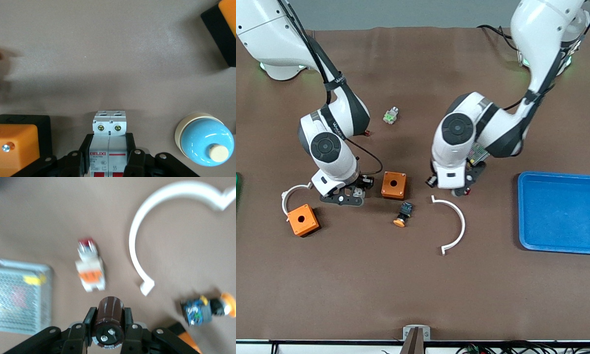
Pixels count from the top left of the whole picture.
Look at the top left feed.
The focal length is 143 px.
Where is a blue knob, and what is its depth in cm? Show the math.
Pixel: (204, 140)
Endpoints: (187, 157), (222, 122)
Size in the image = √((222 - 187)² + (157 - 122)²) = 49 px
Actual size ≈ 5.8 cm
Distance from the camera = focal length · actual size / size in the image = 143 · 5.8 / 49 = 16.9 cm
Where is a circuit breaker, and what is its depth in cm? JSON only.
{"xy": [109, 142], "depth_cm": 14.0}
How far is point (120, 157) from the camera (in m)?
0.130
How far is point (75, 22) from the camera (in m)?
0.170
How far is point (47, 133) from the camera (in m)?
0.185
